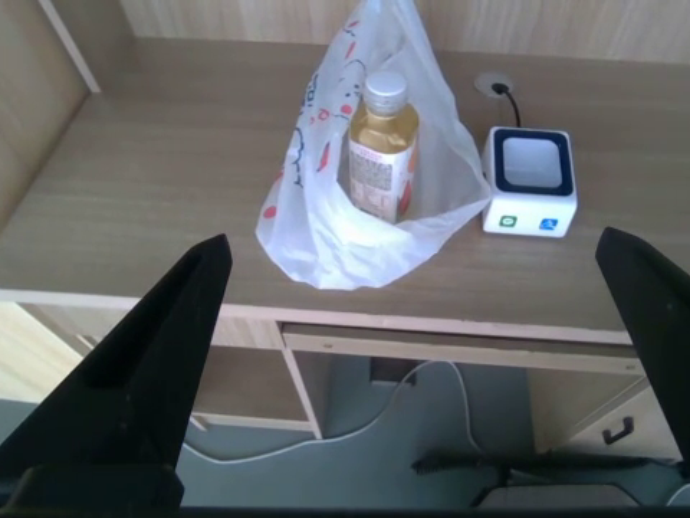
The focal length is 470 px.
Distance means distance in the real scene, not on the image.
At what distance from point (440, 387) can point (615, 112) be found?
28.96 inches

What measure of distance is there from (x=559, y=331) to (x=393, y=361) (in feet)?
2.466

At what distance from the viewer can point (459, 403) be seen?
113.2 cm

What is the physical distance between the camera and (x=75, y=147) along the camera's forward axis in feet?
2.098

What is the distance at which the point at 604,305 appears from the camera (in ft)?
1.590

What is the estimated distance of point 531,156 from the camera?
0.526m

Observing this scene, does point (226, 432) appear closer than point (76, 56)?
No

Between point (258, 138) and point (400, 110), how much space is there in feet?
0.900

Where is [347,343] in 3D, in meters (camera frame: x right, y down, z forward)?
(0.002, 0.105, 0.590)

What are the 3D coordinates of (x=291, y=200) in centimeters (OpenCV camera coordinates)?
(-5.7, -6.0, 50.2)

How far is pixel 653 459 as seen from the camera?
104.7cm

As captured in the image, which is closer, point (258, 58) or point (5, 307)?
point (5, 307)

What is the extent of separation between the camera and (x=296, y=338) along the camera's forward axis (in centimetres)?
59.5

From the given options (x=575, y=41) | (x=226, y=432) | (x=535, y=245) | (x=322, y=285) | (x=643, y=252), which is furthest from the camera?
(x=226, y=432)

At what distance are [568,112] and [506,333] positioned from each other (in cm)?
36.3

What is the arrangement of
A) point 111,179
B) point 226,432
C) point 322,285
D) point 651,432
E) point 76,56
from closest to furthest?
1. point 322,285
2. point 111,179
3. point 76,56
4. point 651,432
5. point 226,432

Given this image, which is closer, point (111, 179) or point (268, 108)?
point (111, 179)

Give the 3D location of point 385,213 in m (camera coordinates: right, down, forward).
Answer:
(0.043, -0.048, 0.515)

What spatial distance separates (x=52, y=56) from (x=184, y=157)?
21.9 cm

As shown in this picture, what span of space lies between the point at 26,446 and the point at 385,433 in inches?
43.48

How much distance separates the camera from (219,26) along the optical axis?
75.3 cm

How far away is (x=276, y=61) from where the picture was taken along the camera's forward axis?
2.435 feet

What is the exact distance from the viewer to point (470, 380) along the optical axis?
116.1 cm
